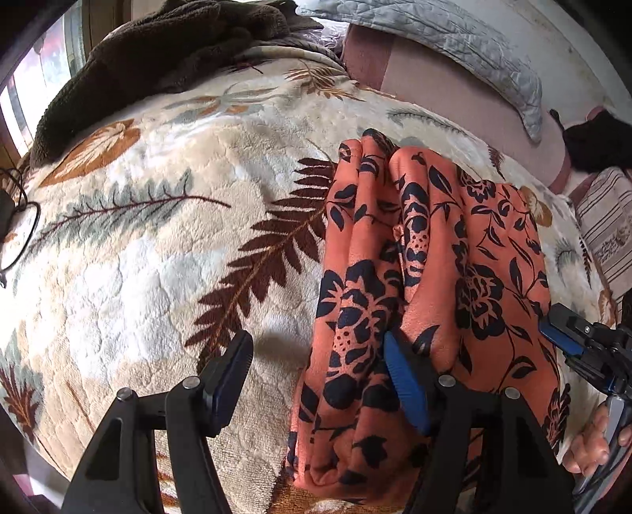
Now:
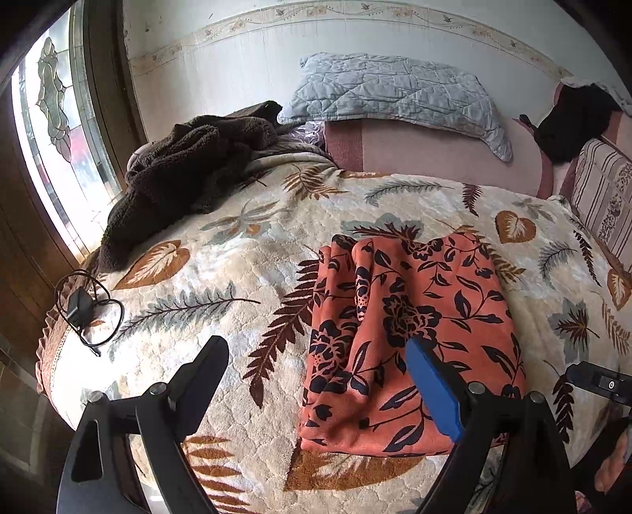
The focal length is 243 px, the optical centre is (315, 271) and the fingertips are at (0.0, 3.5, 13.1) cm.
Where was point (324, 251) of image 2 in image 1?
[352, 146]
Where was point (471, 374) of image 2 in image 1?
[534, 378]
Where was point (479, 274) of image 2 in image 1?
[530, 245]
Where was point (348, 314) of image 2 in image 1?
[389, 254]
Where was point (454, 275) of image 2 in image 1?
[507, 236]
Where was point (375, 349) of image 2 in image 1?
[451, 334]
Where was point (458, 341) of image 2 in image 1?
[524, 328]
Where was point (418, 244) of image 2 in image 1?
[470, 179]
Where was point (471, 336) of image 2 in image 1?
[531, 323]
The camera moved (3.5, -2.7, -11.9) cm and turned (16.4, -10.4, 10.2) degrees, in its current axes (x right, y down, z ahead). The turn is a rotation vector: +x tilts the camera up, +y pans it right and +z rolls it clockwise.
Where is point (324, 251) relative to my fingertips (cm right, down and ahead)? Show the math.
Match in image 1: (352, 146)
Lens distortion: significant, but it mostly cancels in the depth
Corrected for the turn = (352, 146) rotated by (-16.4, 10.4, -10.2) degrees = (377, 214)
Parallax in x = 377 - 324 = 53 px
Pixels from centre = 377 - 315 = 62 px
Depth = (focal length * move right - pixels from centre * move ahead) / parallax = (243 * 3.5 - 62 * (-11.9)) / 53 = (850.5 - (-737.8)) / 53 = 1588.3 / 53 = 30.0 cm
Right of the camera = (x - centre x) * depth / focal length = (324 - 315) * 30.0 / 243 = 1.1 cm
Down from the camera = (y - centre y) * depth / focal length = (251 - 271) * 30.0 / 243 = -2.5 cm
Offset = (right, down, depth) - fingertips = (1.1, -2.5, 30.0) - (0.0, 3.5, 13.1) = (1.1, -6.0, 16.9) cm
Between the fingers? no
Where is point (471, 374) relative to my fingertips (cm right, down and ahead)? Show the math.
Match in image 1: (534, 378)
Lens distortion: too large to triangulate
Estimated depth: about 16.8 cm
Right of the camera: about 13.8 cm
Down from the camera: about 9.1 cm
Offset = (right, down, depth) - fingertips = (13.8, 9.1, 16.8) - (0.0, 3.5, 13.1) = (13.8, 5.6, 3.7) cm
Between the fingers? no
